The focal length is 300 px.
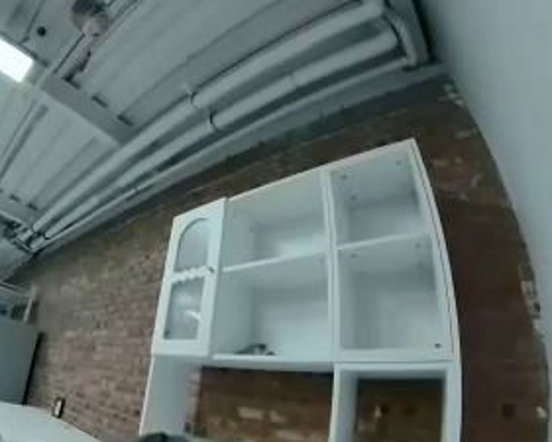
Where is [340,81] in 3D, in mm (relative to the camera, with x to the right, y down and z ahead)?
(345, -701, 1564)

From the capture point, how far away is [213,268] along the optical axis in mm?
1087

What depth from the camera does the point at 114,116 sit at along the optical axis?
6.516ft

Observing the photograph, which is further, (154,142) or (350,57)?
(154,142)

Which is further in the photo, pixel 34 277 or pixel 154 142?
pixel 34 277

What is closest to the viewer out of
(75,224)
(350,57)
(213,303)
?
(213,303)

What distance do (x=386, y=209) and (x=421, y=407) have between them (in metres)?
0.71

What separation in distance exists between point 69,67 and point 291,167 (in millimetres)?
1570

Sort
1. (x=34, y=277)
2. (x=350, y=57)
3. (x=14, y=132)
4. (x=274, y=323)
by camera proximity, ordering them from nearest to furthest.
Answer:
(x=274, y=323) → (x=350, y=57) → (x=14, y=132) → (x=34, y=277)

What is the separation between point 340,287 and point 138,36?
69.49 inches

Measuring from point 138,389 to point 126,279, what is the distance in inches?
32.30

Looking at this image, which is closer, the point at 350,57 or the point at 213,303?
the point at 213,303

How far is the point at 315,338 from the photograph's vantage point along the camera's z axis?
1045mm

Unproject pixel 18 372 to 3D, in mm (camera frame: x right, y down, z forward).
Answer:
(-2253, 1292, 1742)

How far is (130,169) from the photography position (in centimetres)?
196.5

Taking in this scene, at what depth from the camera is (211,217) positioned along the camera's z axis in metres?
1.25

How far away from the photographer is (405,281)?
1020 millimetres

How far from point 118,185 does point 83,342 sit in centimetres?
125.0

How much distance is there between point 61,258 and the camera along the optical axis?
103.58 inches

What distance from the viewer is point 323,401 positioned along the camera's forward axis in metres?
0.97

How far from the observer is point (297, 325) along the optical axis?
43.33 inches

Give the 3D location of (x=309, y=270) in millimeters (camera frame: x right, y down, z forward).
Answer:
(118, 165, 1046)

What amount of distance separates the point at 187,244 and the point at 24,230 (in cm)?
289.3
